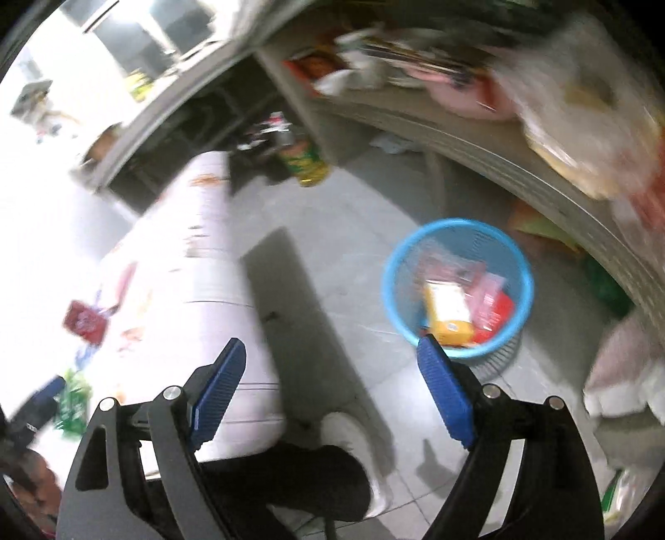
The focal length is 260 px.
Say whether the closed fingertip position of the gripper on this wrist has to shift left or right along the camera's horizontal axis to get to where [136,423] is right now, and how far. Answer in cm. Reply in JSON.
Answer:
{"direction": "left", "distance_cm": 6.5}

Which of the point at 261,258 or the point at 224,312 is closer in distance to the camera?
the point at 224,312

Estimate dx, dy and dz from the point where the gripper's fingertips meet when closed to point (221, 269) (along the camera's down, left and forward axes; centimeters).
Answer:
(-4.2, 13.0, 15.8)

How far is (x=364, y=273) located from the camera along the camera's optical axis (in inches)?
28.76

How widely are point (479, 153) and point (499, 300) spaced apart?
26.1 centimetres

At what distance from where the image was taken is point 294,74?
2.362 feet

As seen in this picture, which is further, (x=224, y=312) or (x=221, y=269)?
(x=221, y=269)

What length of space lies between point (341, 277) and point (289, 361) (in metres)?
0.291

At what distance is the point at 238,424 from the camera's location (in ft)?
0.526

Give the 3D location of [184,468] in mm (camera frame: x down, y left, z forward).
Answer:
(47, 35, 41)

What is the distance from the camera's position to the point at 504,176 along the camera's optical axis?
284mm

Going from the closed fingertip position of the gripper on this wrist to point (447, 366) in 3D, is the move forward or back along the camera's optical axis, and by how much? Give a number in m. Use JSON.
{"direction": "back", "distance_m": 0.045}

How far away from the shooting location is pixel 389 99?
0.484m

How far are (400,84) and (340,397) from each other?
2.574ft

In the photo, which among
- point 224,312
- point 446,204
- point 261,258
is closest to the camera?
point 224,312

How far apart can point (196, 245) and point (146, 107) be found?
1.010m

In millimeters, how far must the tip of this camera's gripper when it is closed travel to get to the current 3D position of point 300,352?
598

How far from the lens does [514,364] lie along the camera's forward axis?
1.364ft

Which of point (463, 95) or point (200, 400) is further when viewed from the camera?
point (463, 95)

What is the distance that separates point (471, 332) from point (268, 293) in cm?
66.4

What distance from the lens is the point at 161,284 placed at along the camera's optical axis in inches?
9.81

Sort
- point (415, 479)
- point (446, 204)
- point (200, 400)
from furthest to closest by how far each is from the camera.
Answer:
point (446, 204) → point (415, 479) → point (200, 400)

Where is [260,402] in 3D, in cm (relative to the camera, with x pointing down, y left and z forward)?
(10.6, 5.7, 18.8)

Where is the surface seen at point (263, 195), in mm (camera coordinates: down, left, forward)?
(-422, 348, 1285)

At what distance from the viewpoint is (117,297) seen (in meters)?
0.346

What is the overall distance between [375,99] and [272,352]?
755mm

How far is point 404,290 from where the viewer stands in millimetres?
450
